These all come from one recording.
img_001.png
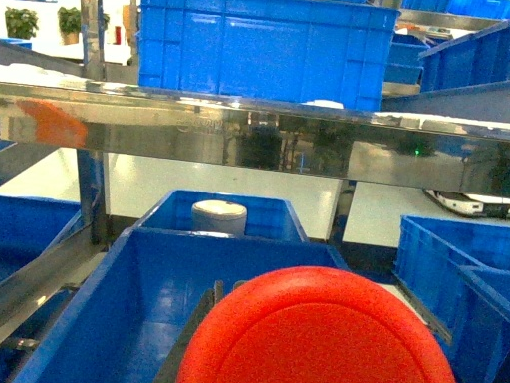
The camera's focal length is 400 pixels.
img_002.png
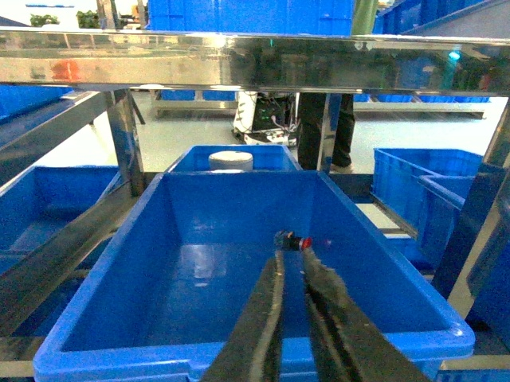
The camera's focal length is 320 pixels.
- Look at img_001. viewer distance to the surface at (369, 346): 2.6 in
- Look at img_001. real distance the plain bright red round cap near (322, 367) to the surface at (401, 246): 44.0 in
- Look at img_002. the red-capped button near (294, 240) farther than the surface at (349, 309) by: 24.9 in
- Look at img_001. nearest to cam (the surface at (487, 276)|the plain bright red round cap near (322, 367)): The plain bright red round cap near (322, 367)
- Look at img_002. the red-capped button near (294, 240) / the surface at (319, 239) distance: 2.7 in
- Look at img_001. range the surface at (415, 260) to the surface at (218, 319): 40.5 in
